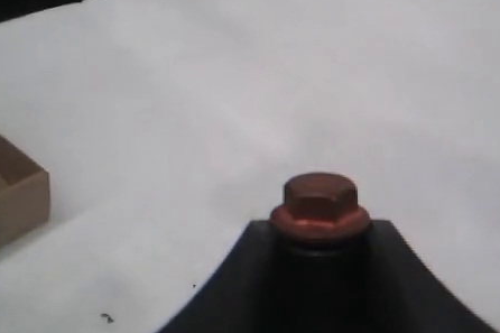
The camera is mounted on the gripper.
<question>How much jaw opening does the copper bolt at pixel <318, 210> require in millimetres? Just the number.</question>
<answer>17</answer>
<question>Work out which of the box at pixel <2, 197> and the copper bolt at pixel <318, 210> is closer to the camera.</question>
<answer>copper bolt</answer>
